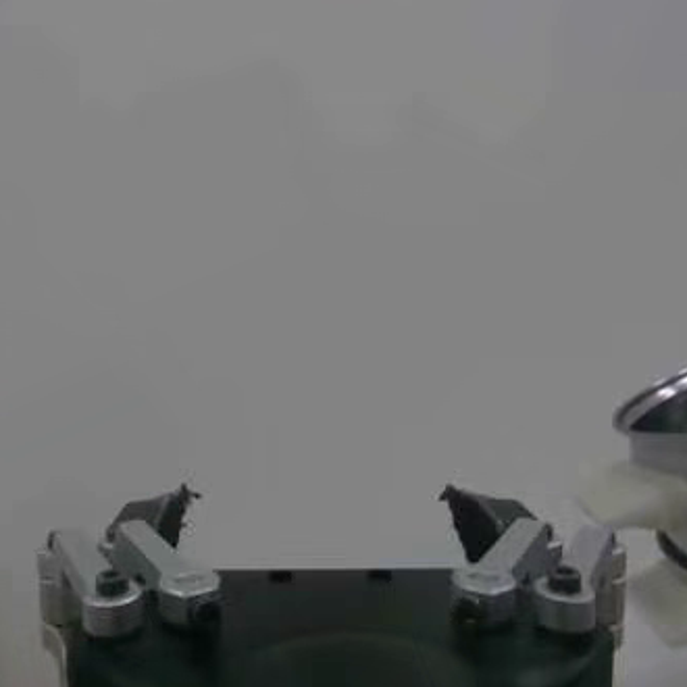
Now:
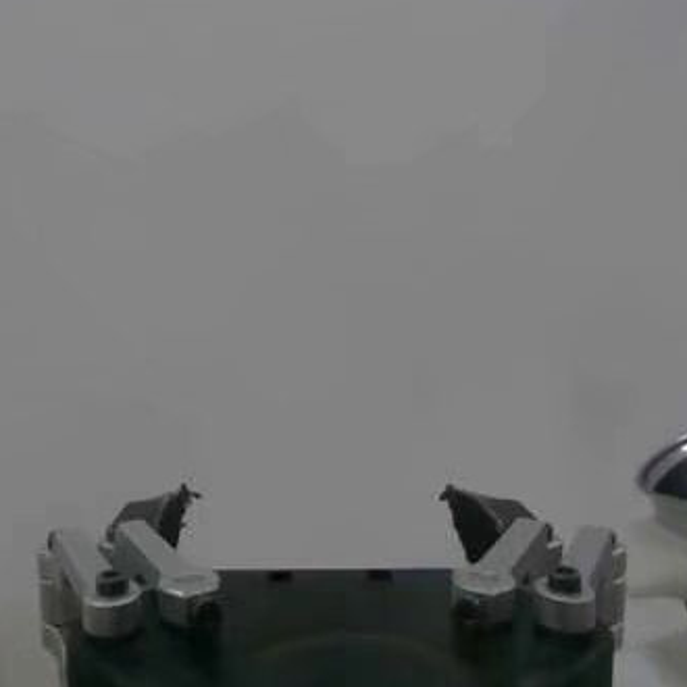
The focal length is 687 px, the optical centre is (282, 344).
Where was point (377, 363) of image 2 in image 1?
[361, 321]
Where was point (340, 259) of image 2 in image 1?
[322, 218]
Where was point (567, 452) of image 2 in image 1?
[548, 406]
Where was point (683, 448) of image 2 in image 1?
[660, 392]
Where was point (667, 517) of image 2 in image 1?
[642, 456]
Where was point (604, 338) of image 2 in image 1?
[584, 293]
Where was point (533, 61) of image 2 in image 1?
[513, 16]
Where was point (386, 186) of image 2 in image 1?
[367, 144]
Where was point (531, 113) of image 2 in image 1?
[512, 69]
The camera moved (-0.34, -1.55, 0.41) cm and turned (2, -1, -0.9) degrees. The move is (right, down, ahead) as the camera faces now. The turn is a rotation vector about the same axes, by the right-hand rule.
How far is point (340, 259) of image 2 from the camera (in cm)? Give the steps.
In image 1: (322, 218)
Lens distortion: small
Corrected for the turn = (322, 218) rotated by (-2, 1, 0.9) degrees = (336, 243)
Parallax in y = 243 - 259 = -16 px
Pixels from centre = 243 - 344 = -101 px
Depth = (focal length * move down - pixels from centre * move ahead) / parallax = (687 * (-1.55) - (-101) * 0.41) / (-16) = (-1064.85 - (-41.41)) / (-16) = -1023.44 / (-16) = 64.0 cm
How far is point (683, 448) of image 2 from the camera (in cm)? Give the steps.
In image 1: (660, 392)
Lens distortion: small
Corrected for the turn = (660, 392) rotated by (-2, 1, 0.9) degrees = (676, 423)
Parallax in y = 423 - 448 = -25 px
Pixels from centre = 423 - 344 = 79 px
Depth = (focal length * move down - pixels from centre * move ahead) / parallax = (687 * (-1.55) - 79 * 0.41) / (-25) = (-1064.85 - 32.39) / (-25) = -1097.24 / (-25) = 43.9 cm
